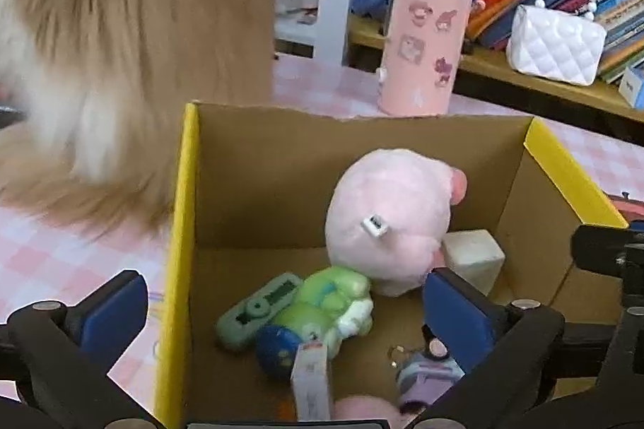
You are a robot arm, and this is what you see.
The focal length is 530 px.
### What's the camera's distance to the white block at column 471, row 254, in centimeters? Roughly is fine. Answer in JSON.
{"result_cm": 31}

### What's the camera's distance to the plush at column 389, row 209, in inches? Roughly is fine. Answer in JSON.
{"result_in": 11}

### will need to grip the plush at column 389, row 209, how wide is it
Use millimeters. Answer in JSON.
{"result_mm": 66}

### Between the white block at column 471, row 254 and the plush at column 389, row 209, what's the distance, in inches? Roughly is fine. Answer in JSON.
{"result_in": 3}

